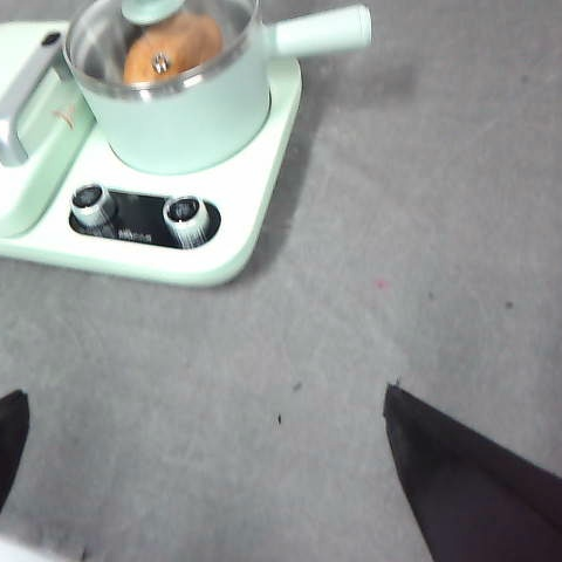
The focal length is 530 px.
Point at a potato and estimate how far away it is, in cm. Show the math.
Position in the image: (171, 48)
Endpoints: (123, 71), (218, 25)
Apparent size = √((218 - 123)² + (71 - 25)²) = 106 px
Real size ≈ 8.3 cm
Distance from the camera = focal length × real size / apparent size = 530 × 8.3 / 106 = 41.5 cm
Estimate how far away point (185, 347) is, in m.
0.425
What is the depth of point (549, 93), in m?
0.480
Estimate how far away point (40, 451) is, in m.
0.404
